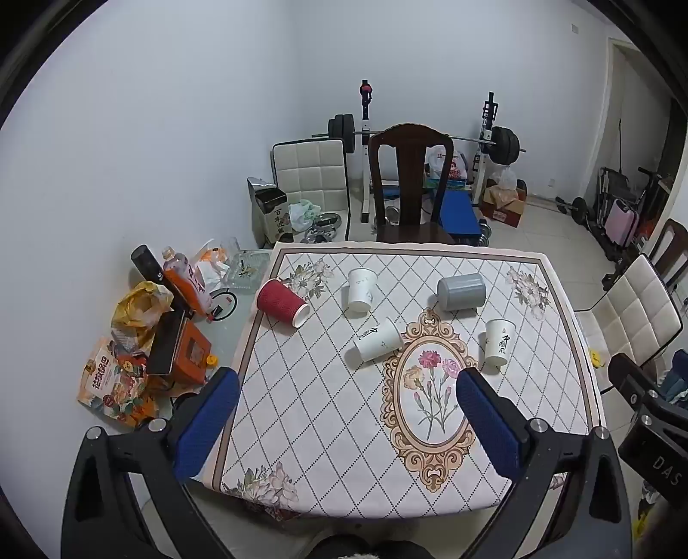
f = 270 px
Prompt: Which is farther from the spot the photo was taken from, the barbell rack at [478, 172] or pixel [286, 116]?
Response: the barbell rack at [478, 172]

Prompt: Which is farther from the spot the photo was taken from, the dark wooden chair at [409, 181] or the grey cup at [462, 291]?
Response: the dark wooden chair

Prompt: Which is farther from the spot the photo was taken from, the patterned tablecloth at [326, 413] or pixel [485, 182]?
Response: pixel [485, 182]

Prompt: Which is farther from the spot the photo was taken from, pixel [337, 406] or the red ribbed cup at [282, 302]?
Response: the red ribbed cup at [282, 302]

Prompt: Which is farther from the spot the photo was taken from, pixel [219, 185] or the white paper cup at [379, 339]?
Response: pixel [219, 185]

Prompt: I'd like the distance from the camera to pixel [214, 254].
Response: approx. 26 in

